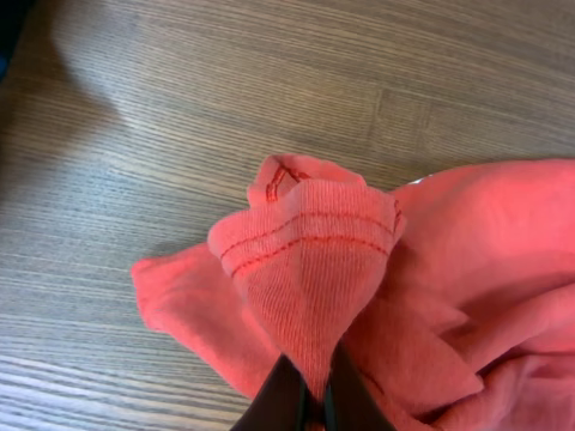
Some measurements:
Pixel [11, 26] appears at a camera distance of 240 mm.
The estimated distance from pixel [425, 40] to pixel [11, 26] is 260 mm.
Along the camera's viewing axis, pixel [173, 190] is 254 mm out.
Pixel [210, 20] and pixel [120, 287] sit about 180 mm from each other.
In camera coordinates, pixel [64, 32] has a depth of 248 mm.
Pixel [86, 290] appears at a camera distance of 251 mm.
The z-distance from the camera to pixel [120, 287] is 252 mm.
